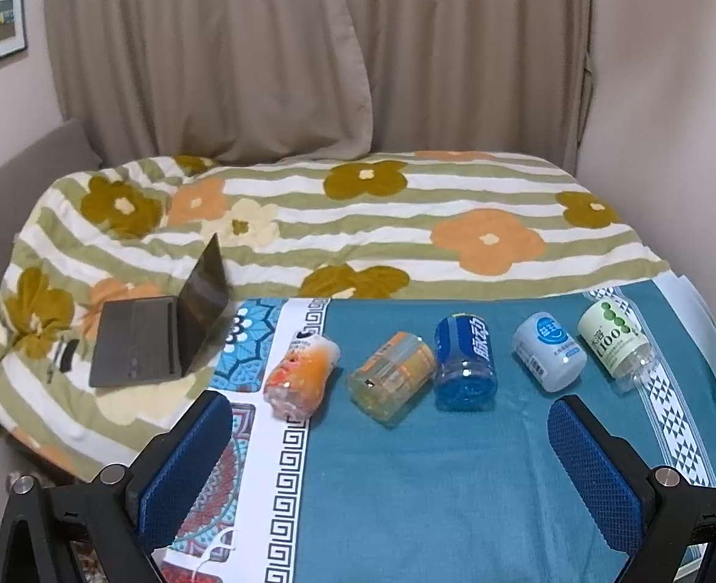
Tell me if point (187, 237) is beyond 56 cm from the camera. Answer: yes
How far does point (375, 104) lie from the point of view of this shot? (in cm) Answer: Approximately 134.7 cm.
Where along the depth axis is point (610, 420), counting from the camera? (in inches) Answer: Somewhere near 13.1 in.
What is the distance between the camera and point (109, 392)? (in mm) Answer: Roughly 621 mm.
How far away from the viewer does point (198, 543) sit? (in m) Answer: Somewhere near 0.278 m.
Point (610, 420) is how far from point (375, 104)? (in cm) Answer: Straight line: 136.2 cm.
